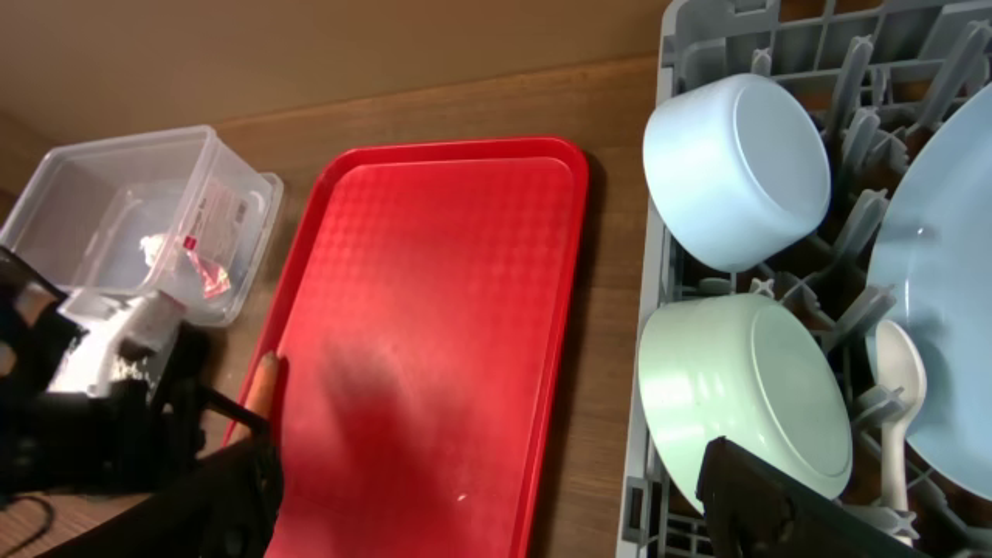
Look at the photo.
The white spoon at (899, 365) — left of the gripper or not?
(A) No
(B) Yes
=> A
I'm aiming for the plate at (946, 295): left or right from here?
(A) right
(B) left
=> A
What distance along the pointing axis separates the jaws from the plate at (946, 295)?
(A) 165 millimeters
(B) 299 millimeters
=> A
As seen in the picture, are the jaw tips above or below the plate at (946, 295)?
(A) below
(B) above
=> A
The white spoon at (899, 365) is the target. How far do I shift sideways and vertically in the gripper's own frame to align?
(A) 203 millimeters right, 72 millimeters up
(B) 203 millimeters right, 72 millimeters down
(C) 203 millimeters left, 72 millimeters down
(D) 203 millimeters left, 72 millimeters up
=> B
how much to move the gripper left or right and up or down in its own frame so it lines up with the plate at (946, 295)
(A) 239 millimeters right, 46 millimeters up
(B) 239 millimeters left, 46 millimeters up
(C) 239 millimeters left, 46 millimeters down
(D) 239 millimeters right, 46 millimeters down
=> D
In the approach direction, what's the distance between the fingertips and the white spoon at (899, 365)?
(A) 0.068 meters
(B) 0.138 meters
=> B
